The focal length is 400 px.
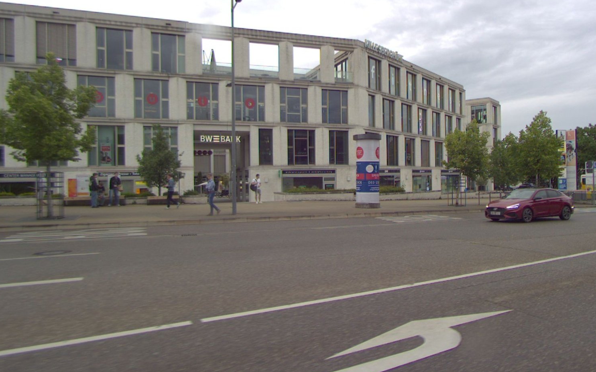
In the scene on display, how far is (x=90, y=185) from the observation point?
71.3ft

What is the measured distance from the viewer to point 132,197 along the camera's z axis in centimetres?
2386

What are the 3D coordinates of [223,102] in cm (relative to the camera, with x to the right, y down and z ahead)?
(-670, -731, 3642)

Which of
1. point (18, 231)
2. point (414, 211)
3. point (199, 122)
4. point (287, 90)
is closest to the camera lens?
point (18, 231)

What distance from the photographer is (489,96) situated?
232 feet

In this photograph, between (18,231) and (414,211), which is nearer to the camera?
(18,231)

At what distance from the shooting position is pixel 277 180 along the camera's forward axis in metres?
37.8

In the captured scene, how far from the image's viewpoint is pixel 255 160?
37325 millimetres

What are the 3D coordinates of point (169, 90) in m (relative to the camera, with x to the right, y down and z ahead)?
(-11.13, -8.09, 35.29)

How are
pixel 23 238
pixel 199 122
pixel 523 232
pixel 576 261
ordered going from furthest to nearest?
pixel 199 122, pixel 23 238, pixel 523 232, pixel 576 261

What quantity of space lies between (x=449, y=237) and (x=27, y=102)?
1528cm

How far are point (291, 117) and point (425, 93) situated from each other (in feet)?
74.9

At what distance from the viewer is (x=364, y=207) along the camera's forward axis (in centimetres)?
2089

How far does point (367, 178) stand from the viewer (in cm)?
2246

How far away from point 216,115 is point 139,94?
6492 mm

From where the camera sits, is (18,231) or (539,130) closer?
(18,231)

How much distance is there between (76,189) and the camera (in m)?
22.8

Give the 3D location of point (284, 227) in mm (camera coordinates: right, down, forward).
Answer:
(-455, 1408, 14143)

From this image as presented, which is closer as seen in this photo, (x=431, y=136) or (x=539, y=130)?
(x=539, y=130)

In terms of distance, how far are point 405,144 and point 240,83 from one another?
27748 millimetres

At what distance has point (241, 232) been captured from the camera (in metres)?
12.8

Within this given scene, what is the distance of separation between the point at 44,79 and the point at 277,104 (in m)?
23.0

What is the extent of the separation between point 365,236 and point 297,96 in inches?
1148
